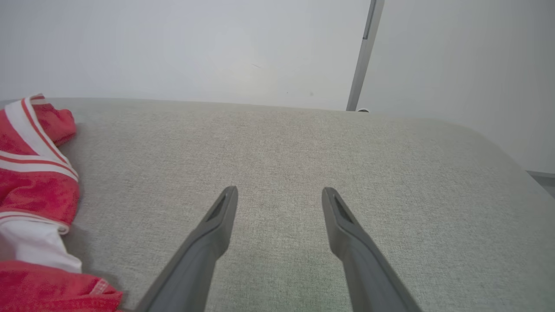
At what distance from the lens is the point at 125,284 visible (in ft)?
0.488

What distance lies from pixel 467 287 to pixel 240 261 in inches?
6.46

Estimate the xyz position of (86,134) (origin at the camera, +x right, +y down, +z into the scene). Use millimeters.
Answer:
(-266, -29, 293)

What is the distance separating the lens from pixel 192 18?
1.522ft

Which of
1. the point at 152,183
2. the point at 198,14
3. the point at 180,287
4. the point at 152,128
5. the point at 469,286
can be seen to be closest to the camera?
the point at 180,287

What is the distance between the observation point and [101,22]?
0.479 metres

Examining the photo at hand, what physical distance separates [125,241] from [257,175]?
12.7 cm

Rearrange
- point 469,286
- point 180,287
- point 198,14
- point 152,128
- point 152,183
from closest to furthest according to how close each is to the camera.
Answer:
point 180,287
point 469,286
point 152,183
point 152,128
point 198,14

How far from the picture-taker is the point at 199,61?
1.696 feet

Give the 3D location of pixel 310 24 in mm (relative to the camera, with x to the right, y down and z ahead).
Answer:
(73, -277, 452)

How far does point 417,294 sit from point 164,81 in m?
0.635

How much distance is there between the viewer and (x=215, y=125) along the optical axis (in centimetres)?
30.4

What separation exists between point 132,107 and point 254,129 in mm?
233

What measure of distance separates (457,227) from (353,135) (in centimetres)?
15.1

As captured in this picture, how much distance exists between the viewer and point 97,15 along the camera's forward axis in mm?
470

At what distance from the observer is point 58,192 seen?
192mm

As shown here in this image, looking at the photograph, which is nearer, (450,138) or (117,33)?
(450,138)

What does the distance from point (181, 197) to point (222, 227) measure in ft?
0.475

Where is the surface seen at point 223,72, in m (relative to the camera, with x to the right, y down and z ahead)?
(-0.129, -0.205, 0.528)

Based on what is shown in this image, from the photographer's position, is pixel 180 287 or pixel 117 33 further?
pixel 117 33

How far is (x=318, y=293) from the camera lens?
14.5 centimetres

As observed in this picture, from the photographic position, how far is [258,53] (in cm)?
49.5

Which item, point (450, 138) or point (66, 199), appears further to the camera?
point (450, 138)
